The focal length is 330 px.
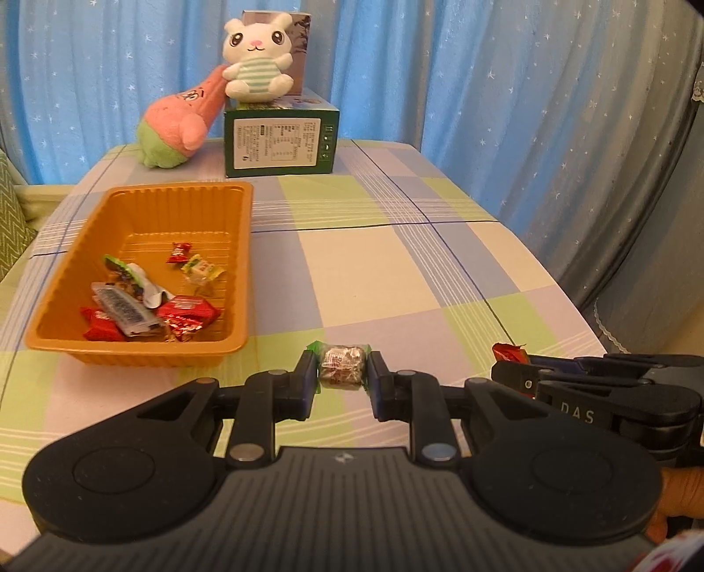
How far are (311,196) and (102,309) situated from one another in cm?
36.9

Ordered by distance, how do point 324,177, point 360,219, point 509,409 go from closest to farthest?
point 509,409
point 360,219
point 324,177

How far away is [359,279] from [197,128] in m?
0.405

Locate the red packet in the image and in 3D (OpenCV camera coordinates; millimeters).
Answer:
(508, 352), at (118, 53, 210)

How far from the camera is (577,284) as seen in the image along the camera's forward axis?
1213mm

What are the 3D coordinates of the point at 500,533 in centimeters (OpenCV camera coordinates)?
(2.5, 4.1, 3.6)

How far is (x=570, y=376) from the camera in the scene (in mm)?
143

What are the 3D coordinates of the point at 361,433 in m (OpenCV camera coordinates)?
(0.015, 0.133, 0.261)

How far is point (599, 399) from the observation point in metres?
0.106

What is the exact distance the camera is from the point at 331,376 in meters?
0.131

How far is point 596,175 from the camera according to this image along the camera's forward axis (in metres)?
0.861

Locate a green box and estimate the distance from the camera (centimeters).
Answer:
(282,141), 54.2 centimeters

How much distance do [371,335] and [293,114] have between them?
401 millimetres

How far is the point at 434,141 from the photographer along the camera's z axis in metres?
0.918

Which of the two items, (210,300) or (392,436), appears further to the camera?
(210,300)

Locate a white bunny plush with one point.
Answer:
(258, 57)

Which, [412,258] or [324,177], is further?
[324,177]

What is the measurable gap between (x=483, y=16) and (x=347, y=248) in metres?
0.796

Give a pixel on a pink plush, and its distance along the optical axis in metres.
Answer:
(181,123), 0.505 metres

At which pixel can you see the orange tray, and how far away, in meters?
(243, 264), 0.300 meters

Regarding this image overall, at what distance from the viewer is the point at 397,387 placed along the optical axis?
0.334 feet

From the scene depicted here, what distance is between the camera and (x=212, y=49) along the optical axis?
0.697 meters
